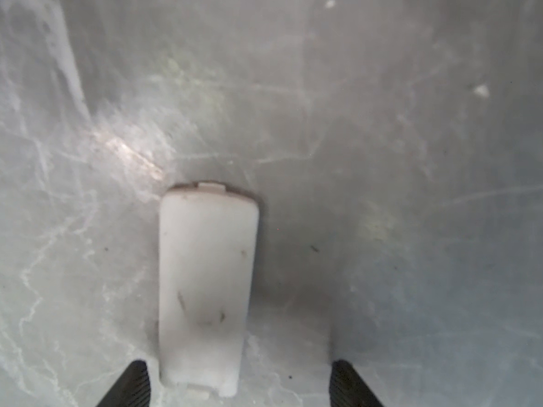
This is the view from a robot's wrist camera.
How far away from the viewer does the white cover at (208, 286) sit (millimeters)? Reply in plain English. Looking through the camera, the white cover at (208, 286) is about 83mm away.
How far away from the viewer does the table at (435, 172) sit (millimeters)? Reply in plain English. Looking through the camera, the table at (435, 172) is about 72mm away.
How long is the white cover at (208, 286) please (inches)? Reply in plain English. Measured end to end, the white cover at (208, 286) is approximately 2.4in.
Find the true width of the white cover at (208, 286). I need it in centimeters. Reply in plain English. The estimated width of the white cover at (208, 286) is 2.5cm.
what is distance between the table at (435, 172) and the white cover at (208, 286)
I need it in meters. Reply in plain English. Between the table at (435, 172) and the white cover at (208, 286), the distance is 0.062m.
